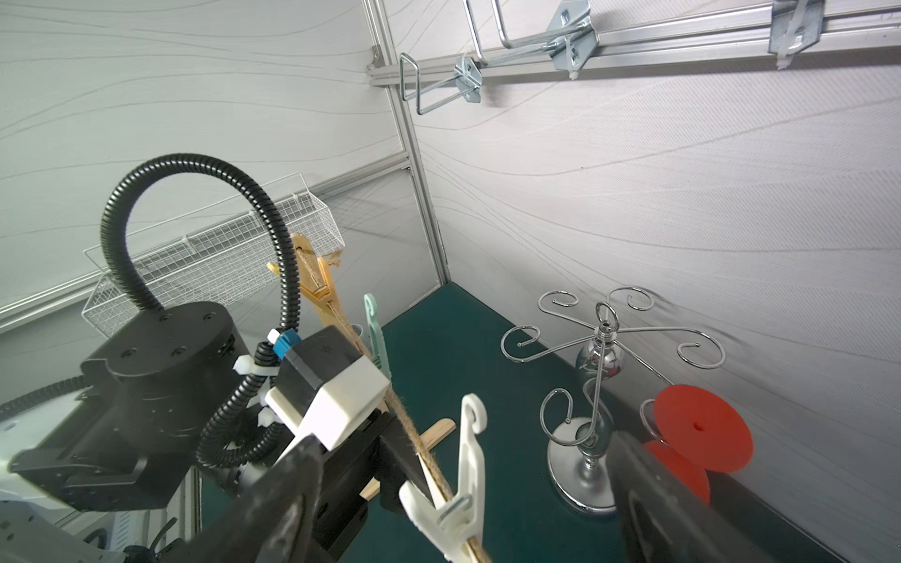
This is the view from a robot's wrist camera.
Prompt: Estimate how much forward motion is left before the fingertips draw even with the white clothespin near <452, 522>.
Response: Roughly 0.016 metres.

Prompt: How big is the sideways gap from the hand to the white clothespin near <452, 522>, and which way?
Response: Left by 0.005 metres.

Prompt: In the camera's picture, would you move the gripper up or down to point at the white clothespin near <452, 522>?
Response: Down.

